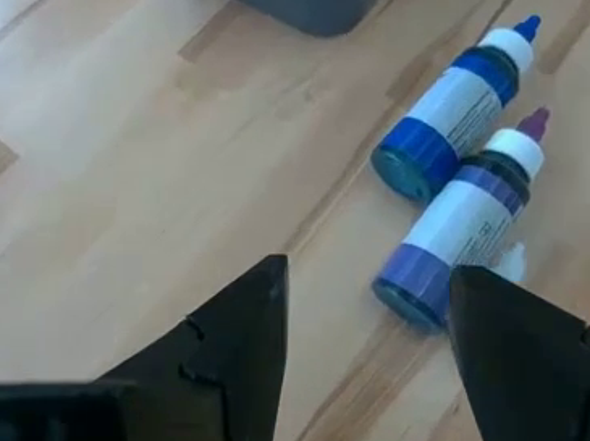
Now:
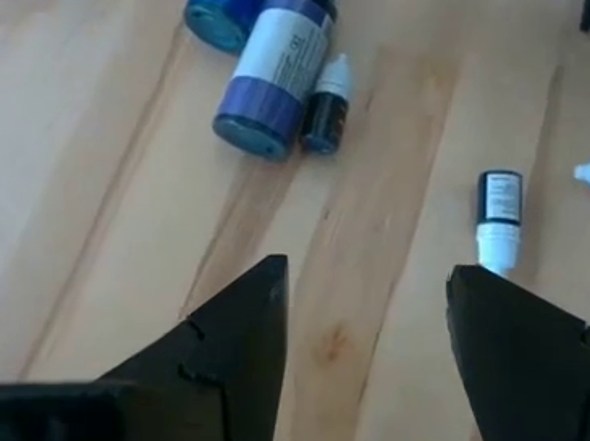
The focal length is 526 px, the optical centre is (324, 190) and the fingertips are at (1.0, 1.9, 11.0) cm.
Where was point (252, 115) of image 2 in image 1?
[417, 293]
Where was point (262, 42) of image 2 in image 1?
[445, 216]
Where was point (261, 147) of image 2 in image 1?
[412, 316]
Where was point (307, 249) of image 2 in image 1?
[428, 439]
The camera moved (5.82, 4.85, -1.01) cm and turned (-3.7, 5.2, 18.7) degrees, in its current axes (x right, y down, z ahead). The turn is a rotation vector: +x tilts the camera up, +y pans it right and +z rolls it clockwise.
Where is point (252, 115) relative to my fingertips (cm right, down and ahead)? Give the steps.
Same point in image 1: (417, 293)
Lens distortion: small
Corrected for the turn = (417, 293) rotated by (3.7, -5.2, -18.7) degrees = (391, 231)
Disparity in x = 391 − 252 = 139 px
Pixels from centre = 391 − 324 = 67 px
Depth = (focal length × move right − pixels from centre × move ahead) / disparity = (526 × 5.82 − 67 × (-1.01)) / 139 = (3061.32 − (-67.67)) / 139 = 3128.99 / 139 = 22.5 cm
Right of the camera = (x − centre x) × depth / focal length = (252 − 324) × 22.5 / 526 = -3.1 cm
Down from the camera = (y − centre y) × depth / focal length = (115 − 190) × 22.5 / 526 = -3.2 cm
Offset = (right, down, depth) − fingertips = (-3.1, -3.2, 22.5) − (1.0, 1.9, 11.0) = (-4.1, -5.1, 11.5) cm
Between the fingers? no
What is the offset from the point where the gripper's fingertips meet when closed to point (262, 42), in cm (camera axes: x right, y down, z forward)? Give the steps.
Same point in image 1: (445, 216)
Lens distortion: small
Corrected for the turn = (445, 216) rotated by (3.7, -5.2, -18.7) degrees = (393, 151)
Disparity in x = 393 − 262 = 131 px
Pixels from centre = 393 − 324 = 69 px
Depth = (focal length × move right − pixels from centre × move ahead) / disparity = (526 × 5.82 − 69 × (-1.01)) / 131 = (3061.32 − (-69.69)) / 131 = 3131.01 / 131 = 23.9 cm
Right of the camera = (x − centre x) × depth / focal length = (262 − 324) × 23.9 / 526 = -2.8 cm
Down from the camera = (y − centre y) × depth / focal length = (42 − 190) × 23.9 / 526 = -6.7 cm
Offset = (right, down, depth) − fingertips = (-2.8, -6.7, 23.9) − (1.0, 1.9, 11.0) = (-3.8, -8.6, 12.9) cm
Between the fingers? no
